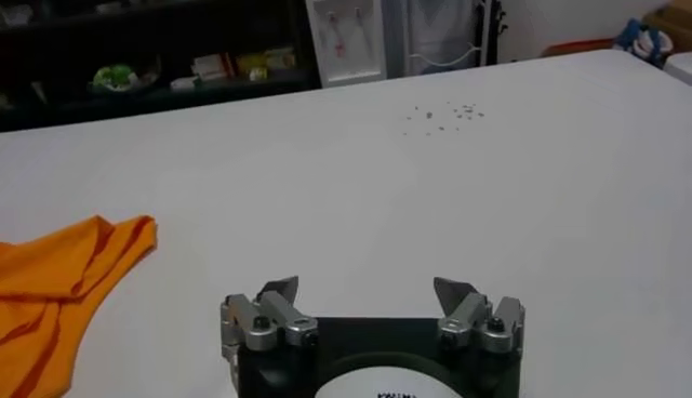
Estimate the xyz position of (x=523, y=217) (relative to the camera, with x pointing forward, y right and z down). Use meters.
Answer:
(0.330, 0.163, 0.016)

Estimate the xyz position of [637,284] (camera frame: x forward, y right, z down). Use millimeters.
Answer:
(261, 214, 63)

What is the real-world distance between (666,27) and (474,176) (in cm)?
187.0

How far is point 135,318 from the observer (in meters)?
0.31

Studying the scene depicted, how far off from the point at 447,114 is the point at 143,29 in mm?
1951

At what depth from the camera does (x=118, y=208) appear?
44.2cm

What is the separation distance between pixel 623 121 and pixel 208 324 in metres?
0.51

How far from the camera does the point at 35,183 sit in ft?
1.73

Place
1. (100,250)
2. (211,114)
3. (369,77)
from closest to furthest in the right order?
1. (100,250)
2. (211,114)
3. (369,77)

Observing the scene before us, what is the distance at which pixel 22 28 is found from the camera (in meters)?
1.62

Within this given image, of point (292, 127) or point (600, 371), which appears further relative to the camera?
point (292, 127)

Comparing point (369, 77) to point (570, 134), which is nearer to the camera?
point (570, 134)

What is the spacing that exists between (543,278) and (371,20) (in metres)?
1.42

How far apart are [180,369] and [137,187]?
300 millimetres

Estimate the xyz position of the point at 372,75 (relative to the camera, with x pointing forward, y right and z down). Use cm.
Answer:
(158.1, 10.1, -56.0)

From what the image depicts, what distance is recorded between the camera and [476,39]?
1.70 metres

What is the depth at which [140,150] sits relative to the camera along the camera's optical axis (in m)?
0.56

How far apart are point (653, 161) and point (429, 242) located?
0.26 metres

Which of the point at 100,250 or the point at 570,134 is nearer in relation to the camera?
the point at 100,250

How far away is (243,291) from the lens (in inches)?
12.26

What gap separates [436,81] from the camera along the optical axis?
0.59m

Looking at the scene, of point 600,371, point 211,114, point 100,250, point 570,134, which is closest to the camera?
point 600,371

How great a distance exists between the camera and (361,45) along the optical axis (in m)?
1.52
